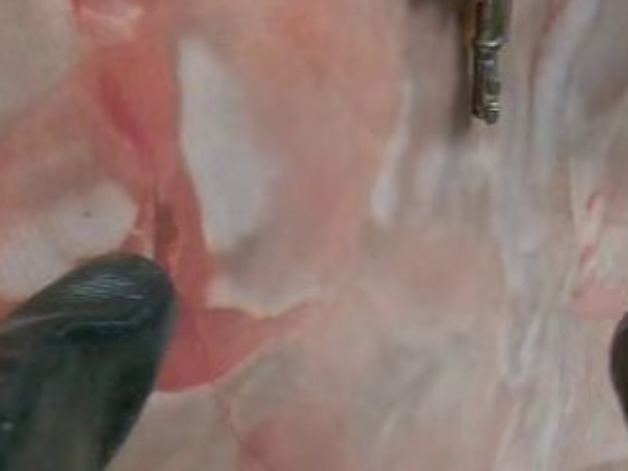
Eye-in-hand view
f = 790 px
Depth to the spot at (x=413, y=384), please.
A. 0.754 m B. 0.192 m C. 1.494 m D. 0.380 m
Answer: B. 0.192 m
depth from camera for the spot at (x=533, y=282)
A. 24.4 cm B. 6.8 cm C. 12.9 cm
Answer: A. 24.4 cm
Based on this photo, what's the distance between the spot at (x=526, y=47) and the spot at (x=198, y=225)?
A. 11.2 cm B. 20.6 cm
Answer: A. 11.2 cm
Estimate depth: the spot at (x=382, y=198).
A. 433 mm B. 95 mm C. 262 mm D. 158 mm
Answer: D. 158 mm
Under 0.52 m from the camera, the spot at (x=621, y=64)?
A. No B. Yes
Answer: B. Yes
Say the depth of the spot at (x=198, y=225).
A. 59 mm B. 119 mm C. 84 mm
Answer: B. 119 mm
